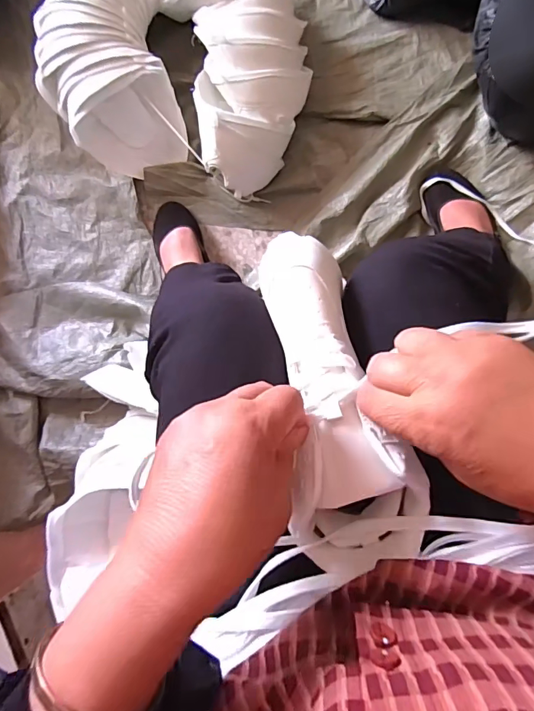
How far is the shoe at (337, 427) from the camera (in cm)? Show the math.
Edge pixels: (312, 237), (341, 571)
True span across the line of sight ≈ 24.3 cm
Apparent span = sqrt((341 - 312)^2 + (571 - 237)^2) = 335 px
Focal length ≈ 440 px
Depth = focal length * true span / apparent span = 440 * 24.3 / 335 = 31.9 cm
